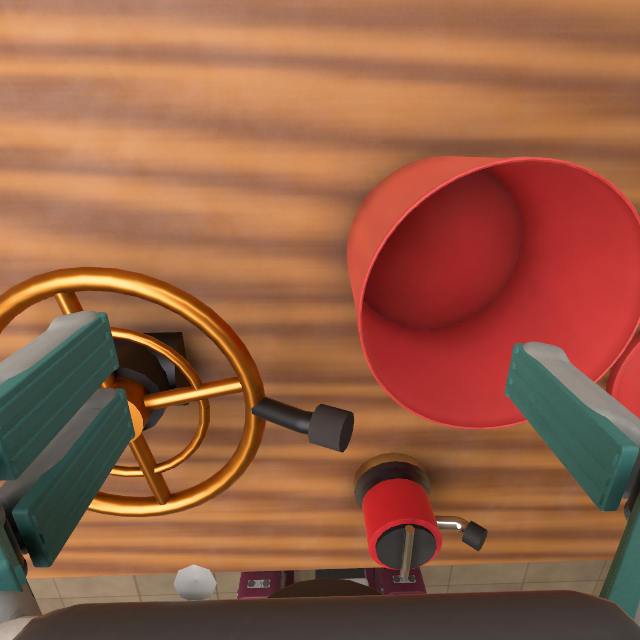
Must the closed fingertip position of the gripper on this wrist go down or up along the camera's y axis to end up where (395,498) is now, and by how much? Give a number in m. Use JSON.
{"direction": "down", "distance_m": 0.140}

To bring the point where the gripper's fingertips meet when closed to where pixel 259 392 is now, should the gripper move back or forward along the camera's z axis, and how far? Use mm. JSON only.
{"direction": "forward", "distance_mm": 170}

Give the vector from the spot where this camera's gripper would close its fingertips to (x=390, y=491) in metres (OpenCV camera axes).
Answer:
(0.064, 0.137, 0.244)

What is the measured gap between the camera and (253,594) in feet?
3.777

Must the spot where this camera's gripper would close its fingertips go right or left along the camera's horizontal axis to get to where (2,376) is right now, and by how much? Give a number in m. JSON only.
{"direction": "left", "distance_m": 0.065}

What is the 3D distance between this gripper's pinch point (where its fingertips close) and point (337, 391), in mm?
255

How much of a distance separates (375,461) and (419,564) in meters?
0.092

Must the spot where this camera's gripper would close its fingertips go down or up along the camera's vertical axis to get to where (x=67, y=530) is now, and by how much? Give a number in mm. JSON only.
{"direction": "down", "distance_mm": 34}

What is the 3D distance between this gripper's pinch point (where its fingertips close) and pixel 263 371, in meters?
0.245

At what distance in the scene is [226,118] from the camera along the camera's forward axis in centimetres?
28.9

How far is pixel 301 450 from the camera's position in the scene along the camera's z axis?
1.336 feet

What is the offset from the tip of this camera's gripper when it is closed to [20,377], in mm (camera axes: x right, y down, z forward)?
(-62, -4, -43)

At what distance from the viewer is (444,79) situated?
0.283 m

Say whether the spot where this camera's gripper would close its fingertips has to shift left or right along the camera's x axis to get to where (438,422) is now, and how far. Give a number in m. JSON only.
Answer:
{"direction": "right", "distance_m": 0.069}

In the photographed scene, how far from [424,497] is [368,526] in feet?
0.187

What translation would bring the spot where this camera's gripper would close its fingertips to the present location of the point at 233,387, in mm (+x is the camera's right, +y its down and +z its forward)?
(-61, 32, 168)

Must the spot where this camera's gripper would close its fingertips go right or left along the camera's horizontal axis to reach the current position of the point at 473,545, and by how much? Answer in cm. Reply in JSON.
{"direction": "right", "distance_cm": 13.3}

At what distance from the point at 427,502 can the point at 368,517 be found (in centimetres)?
5.5

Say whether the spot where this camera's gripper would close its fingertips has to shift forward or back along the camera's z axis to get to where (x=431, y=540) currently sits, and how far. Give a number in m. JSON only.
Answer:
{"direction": "forward", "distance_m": 0.222}

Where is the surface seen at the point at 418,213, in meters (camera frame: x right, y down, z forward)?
(0.074, -0.080, 0.317)
